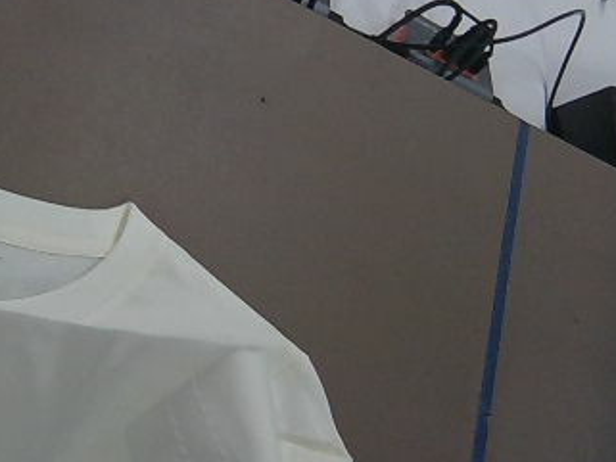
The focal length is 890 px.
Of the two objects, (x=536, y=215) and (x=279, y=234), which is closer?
(x=279, y=234)

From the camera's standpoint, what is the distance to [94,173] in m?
0.482

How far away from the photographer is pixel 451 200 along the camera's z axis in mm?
629

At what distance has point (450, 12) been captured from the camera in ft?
2.402

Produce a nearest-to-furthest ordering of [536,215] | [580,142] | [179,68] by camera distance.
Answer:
[179,68]
[536,215]
[580,142]

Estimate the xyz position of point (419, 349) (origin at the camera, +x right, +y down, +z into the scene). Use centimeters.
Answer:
(7.0, 7.6, 58.8)

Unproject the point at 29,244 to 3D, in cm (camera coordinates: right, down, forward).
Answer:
(-14.5, 0.7, 45.4)

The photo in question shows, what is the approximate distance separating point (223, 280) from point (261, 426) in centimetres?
30.4

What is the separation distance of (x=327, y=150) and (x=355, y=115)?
0.119 feet

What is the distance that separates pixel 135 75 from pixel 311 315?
178mm

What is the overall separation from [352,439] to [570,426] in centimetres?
18.7

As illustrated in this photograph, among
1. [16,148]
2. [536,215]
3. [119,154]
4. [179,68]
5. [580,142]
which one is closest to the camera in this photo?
[16,148]

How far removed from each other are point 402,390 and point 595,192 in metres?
0.250

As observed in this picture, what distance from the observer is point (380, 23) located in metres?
0.703

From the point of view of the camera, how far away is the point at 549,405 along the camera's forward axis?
64.4 cm

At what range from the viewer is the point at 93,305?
468mm

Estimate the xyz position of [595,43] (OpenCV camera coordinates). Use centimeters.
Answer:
(26.0, -17.2, 84.0)

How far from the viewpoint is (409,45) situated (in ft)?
2.264

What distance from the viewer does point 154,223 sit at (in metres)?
0.498

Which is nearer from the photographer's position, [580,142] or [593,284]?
[593,284]

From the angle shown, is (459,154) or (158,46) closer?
(158,46)

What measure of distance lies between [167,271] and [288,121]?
0.431 feet

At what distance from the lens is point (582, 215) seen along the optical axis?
70.0 cm
